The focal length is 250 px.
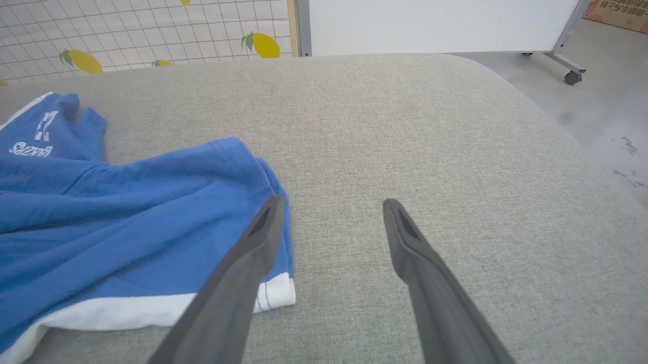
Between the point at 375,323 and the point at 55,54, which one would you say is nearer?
the point at 375,323

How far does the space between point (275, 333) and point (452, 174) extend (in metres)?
0.177

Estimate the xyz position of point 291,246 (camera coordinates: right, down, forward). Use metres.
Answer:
(-0.021, 0.042, 0.160)

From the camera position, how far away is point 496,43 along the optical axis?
1066mm

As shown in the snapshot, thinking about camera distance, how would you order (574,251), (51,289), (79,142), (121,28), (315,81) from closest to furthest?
(51,289), (574,251), (79,142), (315,81), (121,28)

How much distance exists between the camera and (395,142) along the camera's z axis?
233 mm

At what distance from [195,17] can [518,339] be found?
0.949 meters

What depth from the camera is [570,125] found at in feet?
2.973

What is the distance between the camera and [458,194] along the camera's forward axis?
196 mm

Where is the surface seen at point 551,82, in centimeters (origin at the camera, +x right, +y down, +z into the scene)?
(103.2, -45.1, 111.3)

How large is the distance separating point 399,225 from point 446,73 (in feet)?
1.095

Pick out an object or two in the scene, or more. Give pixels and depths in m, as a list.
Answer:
- blue fabric (101,212): 0.164 m
- lemon-patterned fence (152,30): 0.728 m
- white board (431,26): 0.986 m

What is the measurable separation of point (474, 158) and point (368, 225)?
0.125 metres

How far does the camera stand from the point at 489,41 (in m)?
1.056

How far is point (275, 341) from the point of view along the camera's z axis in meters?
0.133

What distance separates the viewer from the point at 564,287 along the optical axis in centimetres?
14.9

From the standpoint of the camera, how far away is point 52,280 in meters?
0.131

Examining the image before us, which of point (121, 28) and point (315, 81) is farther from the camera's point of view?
point (121, 28)
